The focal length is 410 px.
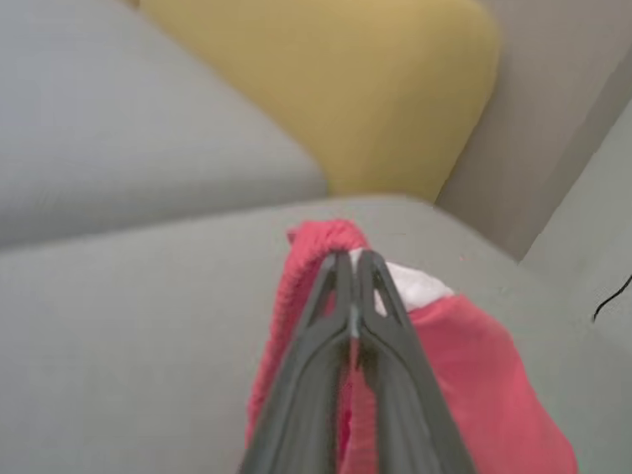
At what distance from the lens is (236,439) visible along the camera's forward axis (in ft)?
0.82

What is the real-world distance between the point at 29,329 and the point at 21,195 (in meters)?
0.25

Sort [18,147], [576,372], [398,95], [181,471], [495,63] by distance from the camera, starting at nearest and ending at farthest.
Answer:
[181,471] → [576,372] → [18,147] → [398,95] → [495,63]

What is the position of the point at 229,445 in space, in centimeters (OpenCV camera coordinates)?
(-5.1, 12.4, 24.8)

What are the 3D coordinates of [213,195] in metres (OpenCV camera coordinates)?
(-0.145, -0.060, 0.601)

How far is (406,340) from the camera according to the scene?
78 mm

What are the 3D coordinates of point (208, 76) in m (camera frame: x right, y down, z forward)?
(-0.231, -0.348, 0.905)

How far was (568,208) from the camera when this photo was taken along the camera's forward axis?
96.9 centimetres

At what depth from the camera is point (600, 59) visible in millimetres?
682

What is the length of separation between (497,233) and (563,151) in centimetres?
21.7

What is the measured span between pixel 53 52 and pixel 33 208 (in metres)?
0.39

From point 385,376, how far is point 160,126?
626 millimetres

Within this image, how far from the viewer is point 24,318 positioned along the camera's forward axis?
28.5 cm

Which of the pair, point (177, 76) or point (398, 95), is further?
point (177, 76)

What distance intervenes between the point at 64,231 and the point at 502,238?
800 mm

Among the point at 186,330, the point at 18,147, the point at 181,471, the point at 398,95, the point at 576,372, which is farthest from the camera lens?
the point at 398,95

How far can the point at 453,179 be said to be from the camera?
0.94 m

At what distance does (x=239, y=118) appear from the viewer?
2.508ft

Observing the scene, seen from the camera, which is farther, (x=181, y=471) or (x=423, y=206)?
(x=423, y=206)

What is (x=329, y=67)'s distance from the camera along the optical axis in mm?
758

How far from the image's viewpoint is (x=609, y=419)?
1.226ft

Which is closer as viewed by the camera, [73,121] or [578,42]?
[73,121]

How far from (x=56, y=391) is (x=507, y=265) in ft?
1.78
